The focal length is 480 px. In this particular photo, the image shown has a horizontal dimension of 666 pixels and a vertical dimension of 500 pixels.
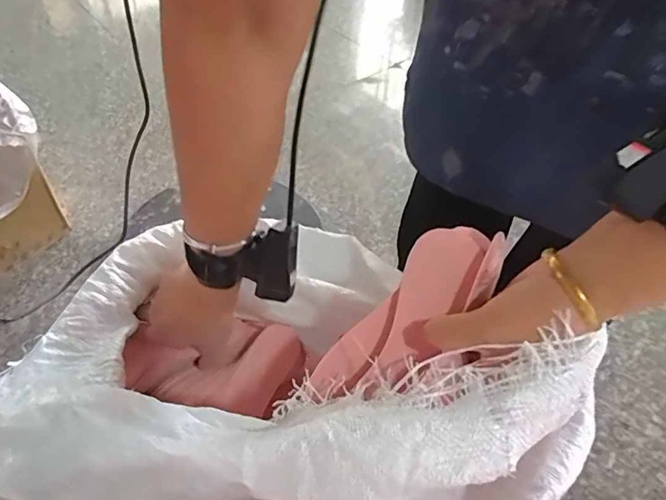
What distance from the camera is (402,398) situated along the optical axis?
302 millimetres

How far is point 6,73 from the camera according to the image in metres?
1.59

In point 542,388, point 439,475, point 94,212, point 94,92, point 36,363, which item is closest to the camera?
point 439,475

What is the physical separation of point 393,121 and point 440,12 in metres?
0.82

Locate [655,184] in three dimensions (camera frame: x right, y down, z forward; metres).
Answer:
(0.166, -0.032, 0.281)

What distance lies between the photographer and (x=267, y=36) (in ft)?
0.97

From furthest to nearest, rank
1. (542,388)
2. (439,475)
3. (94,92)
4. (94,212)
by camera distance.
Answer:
(94,92) > (94,212) > (542,388) > (439,475)

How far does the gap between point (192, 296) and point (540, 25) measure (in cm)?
40.7

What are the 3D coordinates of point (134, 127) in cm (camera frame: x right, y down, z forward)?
(-55.8, -33.9, 132.1)

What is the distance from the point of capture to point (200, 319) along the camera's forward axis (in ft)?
1.53

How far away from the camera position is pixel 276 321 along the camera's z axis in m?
0.56

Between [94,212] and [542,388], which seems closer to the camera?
[542,388]

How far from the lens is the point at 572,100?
1.630 feet

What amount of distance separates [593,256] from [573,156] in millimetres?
258

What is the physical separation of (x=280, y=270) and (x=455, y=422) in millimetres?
198

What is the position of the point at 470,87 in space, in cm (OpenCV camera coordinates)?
(14.1, -16.9, 55.1)

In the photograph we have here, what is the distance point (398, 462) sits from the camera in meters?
0.27

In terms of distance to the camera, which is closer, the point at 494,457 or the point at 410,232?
the point at 494,457

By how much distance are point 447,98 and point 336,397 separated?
0.39 metres

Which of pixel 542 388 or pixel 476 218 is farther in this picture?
pixel 476 218

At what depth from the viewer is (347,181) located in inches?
45.32

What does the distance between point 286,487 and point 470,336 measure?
14.5 centimetres

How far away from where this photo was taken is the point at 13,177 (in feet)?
2.77
